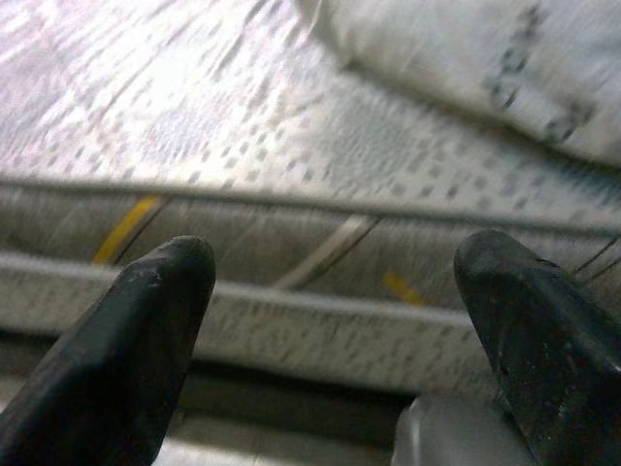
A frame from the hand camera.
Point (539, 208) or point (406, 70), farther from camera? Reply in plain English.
Point (406, 70), I'd say.
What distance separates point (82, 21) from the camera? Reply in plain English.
It's roughly 20.2 inches from the lens.
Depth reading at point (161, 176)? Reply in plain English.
I'd estimate 10.9 inches.
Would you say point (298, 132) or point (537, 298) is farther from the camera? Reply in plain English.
point (298, 132)
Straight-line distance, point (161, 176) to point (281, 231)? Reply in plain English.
Around 3.9 inches, point to point.
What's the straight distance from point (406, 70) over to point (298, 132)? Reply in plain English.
Roughly 3.7 inches in a straight line.
